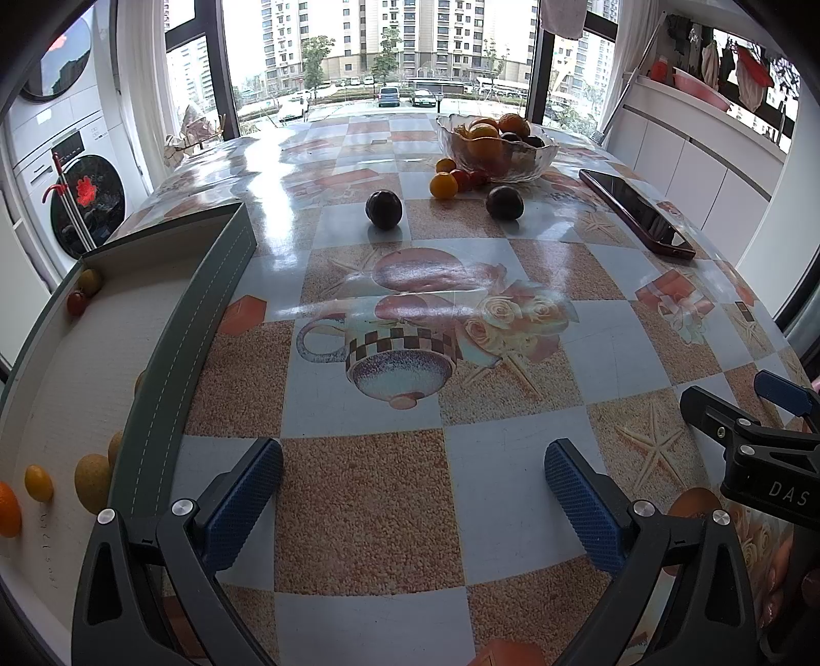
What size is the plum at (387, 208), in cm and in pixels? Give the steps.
True size ≈ 2.4 cm
Endpoints: (368, 218), (401, 202)
Size in pixels = √((401 - 368)² + (218 - 202)²) = 37 px
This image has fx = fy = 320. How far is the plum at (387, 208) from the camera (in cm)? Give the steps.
Distance = focal length × true size / size in pixels = 320 × 2.4 / 37 = 20.8 cm
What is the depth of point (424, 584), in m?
0.09
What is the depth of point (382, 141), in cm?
35.1
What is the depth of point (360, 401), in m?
0.13
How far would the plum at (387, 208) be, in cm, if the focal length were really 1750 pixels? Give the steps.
Distance = focal length × true size / size in pixels = 1750 × 2.4 / 37 = 113.5 cm
